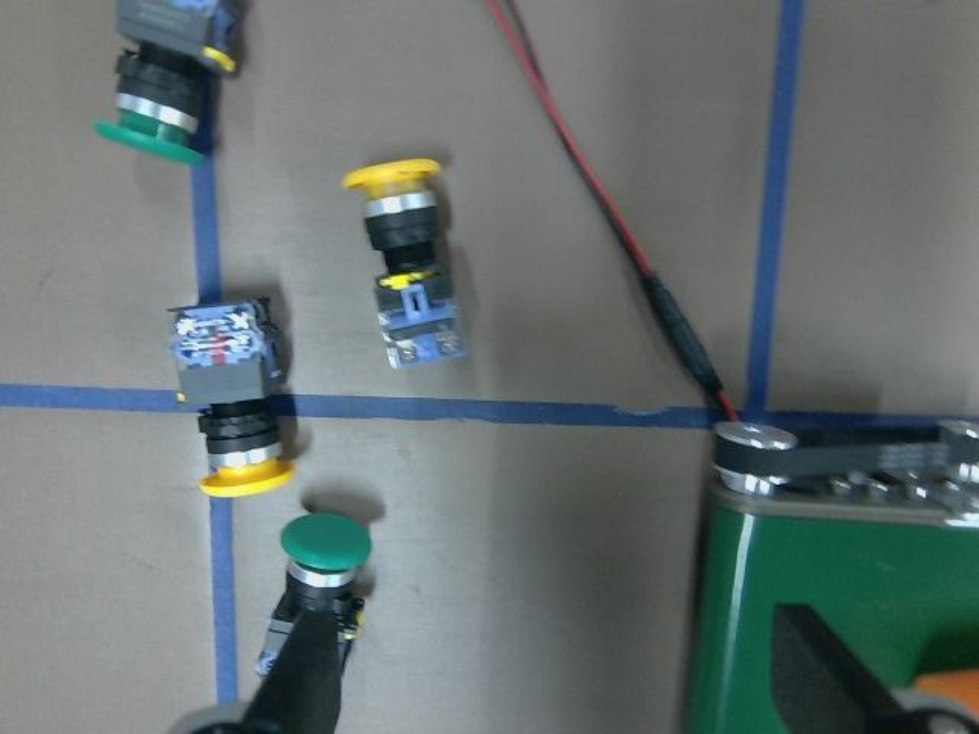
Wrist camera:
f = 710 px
Is the gap between the fingertips and the green-capped button at (328, 543) smaller than 0.4 metres?
(1) No (2) Yes
=> 2
